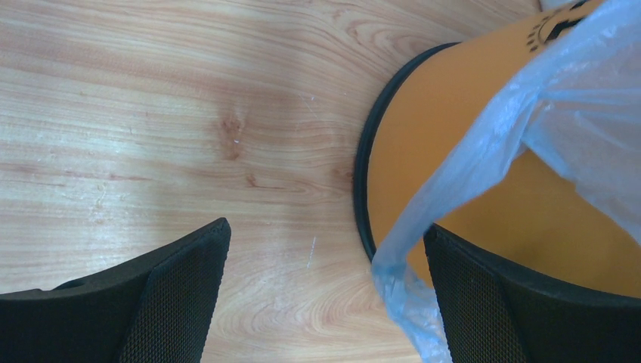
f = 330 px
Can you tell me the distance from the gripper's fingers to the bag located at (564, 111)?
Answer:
I'd put it at 11 cm.
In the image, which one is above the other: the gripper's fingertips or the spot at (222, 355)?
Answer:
The gripper's fingertips appear above the spot at (222, 355) in the image.
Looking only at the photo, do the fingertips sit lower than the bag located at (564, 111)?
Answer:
Yes.
